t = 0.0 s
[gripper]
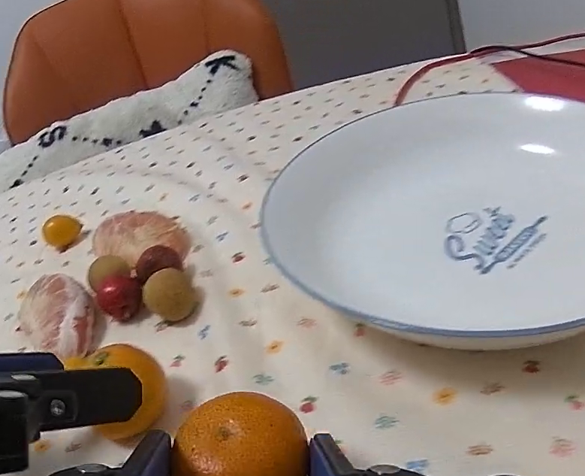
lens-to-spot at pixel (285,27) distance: 178.6 centimeters
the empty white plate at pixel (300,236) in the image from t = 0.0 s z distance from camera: 26.5 centimeters
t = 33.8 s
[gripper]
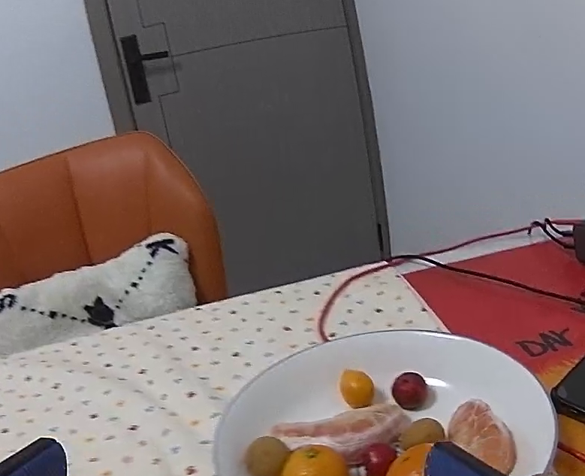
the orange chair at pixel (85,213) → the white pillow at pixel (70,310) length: 21.2 centimeters
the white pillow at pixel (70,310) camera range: 85.3 centimeters
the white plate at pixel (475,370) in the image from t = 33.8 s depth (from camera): 36.3 centimeters
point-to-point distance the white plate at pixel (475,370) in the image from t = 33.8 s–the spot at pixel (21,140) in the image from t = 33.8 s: 179.6 centimeters
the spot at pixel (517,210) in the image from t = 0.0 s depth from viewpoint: 27.4 centimeters
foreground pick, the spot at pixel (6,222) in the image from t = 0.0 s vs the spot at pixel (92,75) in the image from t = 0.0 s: the spot at pixel (6,222) in the image from t = 0.0 s
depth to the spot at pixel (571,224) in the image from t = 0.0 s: 25.3 centimeters
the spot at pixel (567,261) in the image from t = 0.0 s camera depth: 23.4 centimeters
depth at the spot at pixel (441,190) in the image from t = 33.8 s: 158.7 centimeters
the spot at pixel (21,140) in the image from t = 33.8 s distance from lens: 175.3 centimeters
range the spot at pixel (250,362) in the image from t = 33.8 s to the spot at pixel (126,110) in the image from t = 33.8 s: 151.9 centimeters
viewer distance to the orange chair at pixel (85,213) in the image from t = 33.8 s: 98.5 centimeters
